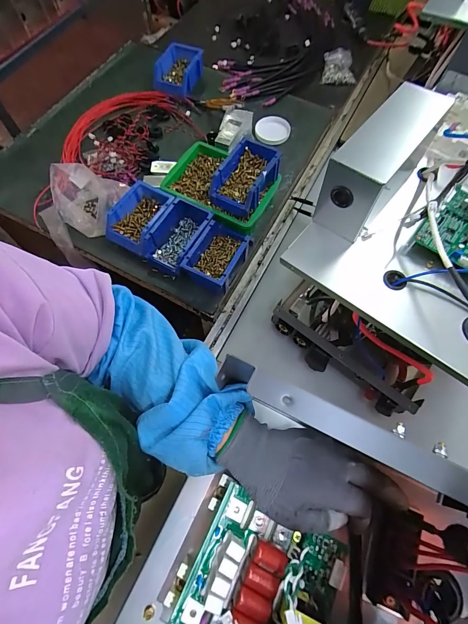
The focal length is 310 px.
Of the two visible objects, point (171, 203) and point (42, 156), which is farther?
point (42, 156)

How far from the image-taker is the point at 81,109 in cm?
98.2

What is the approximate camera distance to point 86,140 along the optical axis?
0.84 metres

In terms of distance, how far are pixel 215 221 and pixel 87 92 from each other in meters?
0.69

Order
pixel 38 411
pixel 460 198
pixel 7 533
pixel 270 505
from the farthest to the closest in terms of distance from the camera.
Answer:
pixel 460 198
pixel 270 505
pixel 38 411
pixel 7 533

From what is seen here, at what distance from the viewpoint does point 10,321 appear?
194mm

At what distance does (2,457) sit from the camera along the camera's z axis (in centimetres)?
16.1

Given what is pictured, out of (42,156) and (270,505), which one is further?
(42,156)

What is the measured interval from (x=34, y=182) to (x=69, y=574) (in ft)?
2.96

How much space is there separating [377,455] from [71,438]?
0.20 m

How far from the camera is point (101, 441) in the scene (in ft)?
0.73

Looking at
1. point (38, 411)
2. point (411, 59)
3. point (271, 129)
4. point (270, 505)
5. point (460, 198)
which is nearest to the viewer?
point (38, 411)

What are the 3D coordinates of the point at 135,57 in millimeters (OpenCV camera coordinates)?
(-342, -888, 1074)

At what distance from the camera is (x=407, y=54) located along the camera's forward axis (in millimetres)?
993

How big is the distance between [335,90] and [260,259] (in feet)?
2.30

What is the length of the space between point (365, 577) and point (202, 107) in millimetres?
1110

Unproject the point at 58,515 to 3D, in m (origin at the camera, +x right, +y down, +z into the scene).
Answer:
(-0.107, 0.124, 0.187)

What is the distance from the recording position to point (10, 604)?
0.17 m

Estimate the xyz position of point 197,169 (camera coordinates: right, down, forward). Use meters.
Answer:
(-0.094, -0.364, 0.790)

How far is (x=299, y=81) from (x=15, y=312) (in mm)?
1159

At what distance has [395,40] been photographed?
3.360ft

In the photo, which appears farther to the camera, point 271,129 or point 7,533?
point 271,129

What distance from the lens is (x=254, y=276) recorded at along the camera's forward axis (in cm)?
73.8
